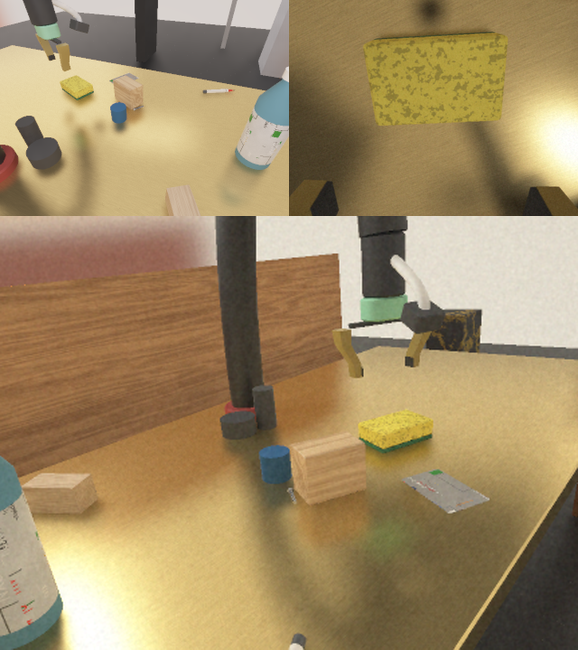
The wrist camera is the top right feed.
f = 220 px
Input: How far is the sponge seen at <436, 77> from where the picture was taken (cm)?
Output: 14 centimeters
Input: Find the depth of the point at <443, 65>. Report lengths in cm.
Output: 14 centimeters
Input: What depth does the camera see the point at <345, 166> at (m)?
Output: 0.20 meters
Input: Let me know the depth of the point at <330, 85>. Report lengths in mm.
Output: 171 millimeters
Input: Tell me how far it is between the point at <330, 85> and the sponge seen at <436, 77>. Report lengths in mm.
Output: 91 millimeters
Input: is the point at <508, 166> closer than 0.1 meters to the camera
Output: No
